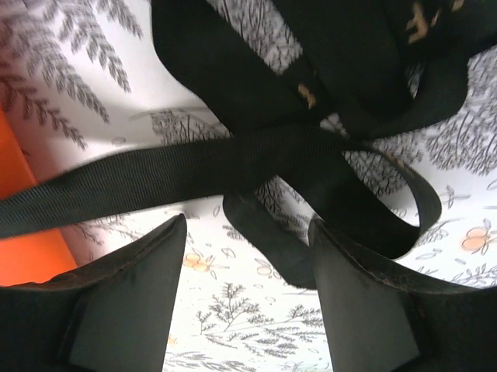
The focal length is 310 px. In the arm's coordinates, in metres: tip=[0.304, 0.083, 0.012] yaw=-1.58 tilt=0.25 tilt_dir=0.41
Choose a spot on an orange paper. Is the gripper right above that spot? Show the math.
Orange paper: at (33, 257)
Going straight down, the gripper lands at: (246, 223)
Error right in the picture ≈ -0.100 m
Error up in the picture ≈ -0.010 m
Picture right, in the arm's axes = (cos(yaw), sin(yaw)) = (cos(-1.58), sin(-1.58)) = (-0.009, -1.000)
Picture up, in the arm's axes = (-sin(yaw), cos(yaw)) = (1.000, -0.009)
Move = error right × picture right + error up × picture up = -0.100 × (-0.009, -1.000) + (-0.010) × (1.000, -0.009) = (-0.009, 0.100) m
Target = tip + move = (0.304, 0.083) + (-0.009, 0.100) = (0.295, 0.183) m
Distance to move = √((-0.009)² + 0.100²) = 0.100 m
Lined up (within 0.02 m)? 0.100 ≥ 0.02, so no
